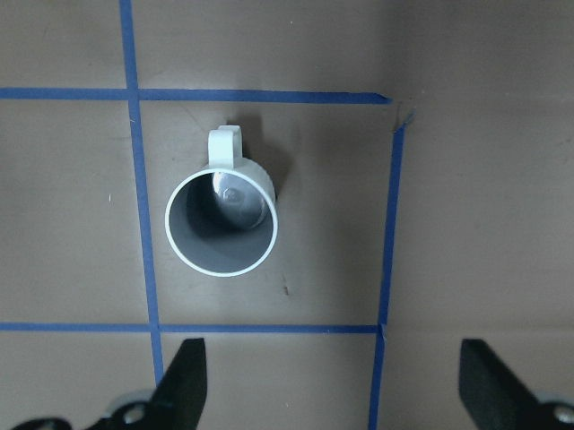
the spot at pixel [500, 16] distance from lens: 35.6 cm
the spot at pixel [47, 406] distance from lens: 45.5 cm
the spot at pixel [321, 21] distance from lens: 35.3 cm
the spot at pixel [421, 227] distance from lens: 40.8 cm
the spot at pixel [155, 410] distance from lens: 10.5 cm
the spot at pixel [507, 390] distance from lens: 11.3 cm
